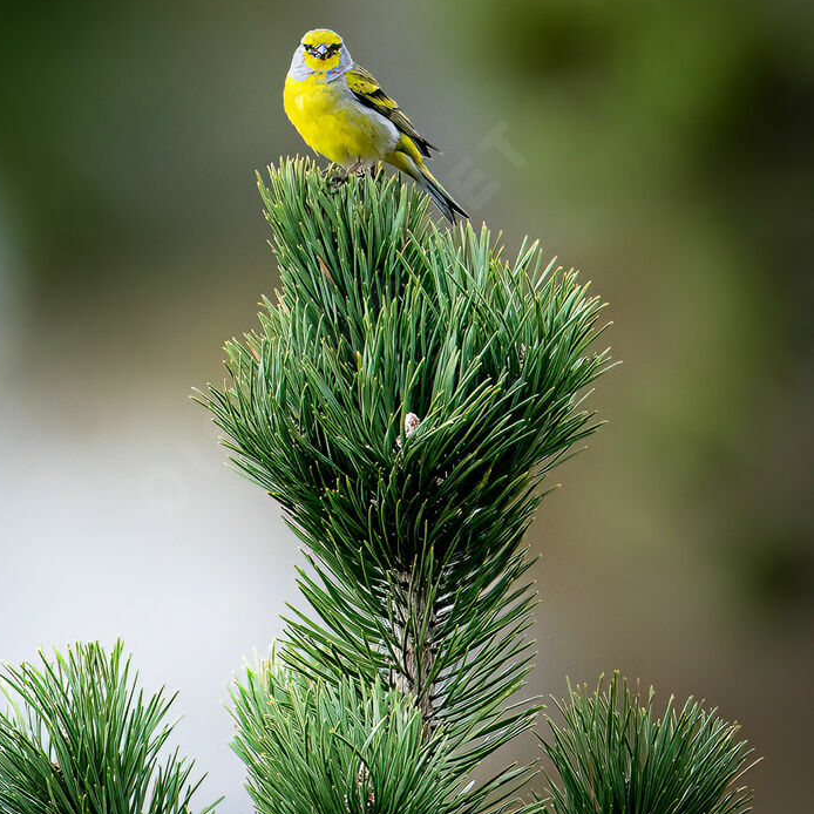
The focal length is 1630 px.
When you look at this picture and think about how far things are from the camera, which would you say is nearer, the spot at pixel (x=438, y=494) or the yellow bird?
spot at pixel (x=438, y=494)
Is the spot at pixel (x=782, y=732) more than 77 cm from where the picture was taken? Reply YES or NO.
YES.
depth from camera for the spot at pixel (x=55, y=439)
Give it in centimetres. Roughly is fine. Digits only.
104
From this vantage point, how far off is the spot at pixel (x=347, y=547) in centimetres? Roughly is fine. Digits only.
52
